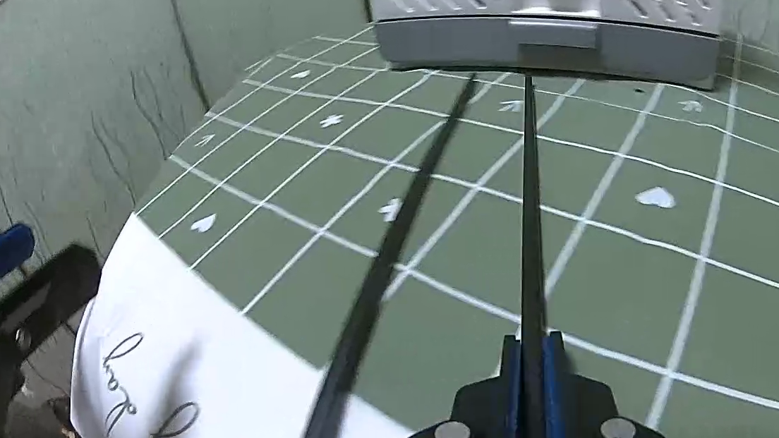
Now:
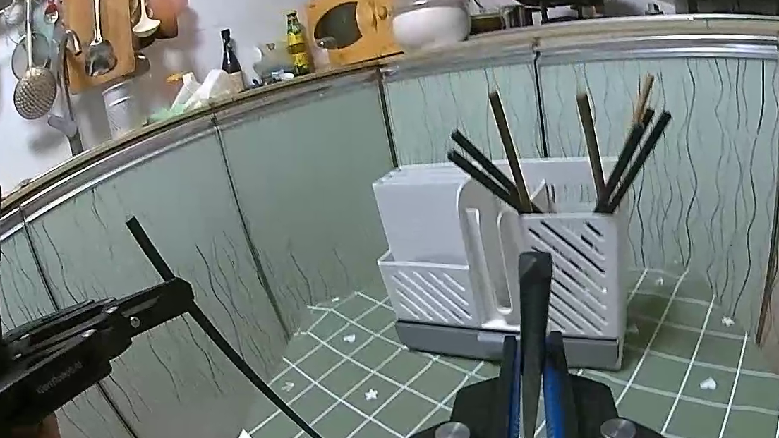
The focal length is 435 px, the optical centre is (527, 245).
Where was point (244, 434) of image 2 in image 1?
[133, 216]
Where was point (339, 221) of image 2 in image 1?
[289, 14]
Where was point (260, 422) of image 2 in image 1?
[158, 193]
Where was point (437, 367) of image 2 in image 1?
[437, 80]
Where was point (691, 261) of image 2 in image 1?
hidden
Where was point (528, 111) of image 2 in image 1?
out of view
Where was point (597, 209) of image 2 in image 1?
out of view
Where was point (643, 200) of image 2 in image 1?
out of view
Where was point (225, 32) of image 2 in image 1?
out of view
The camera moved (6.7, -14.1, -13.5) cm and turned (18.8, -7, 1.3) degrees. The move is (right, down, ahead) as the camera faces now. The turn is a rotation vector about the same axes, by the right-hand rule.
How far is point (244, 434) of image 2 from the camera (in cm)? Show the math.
In image 1: (133, 216)
Lens distortion: too large to triangulate
Estimated depth ≈ 34.6 cm
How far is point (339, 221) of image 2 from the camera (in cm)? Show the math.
In image 1: (289, 14)
Lens distortion: too large to triangulate
Estimated depth ≈ 97.7 cm
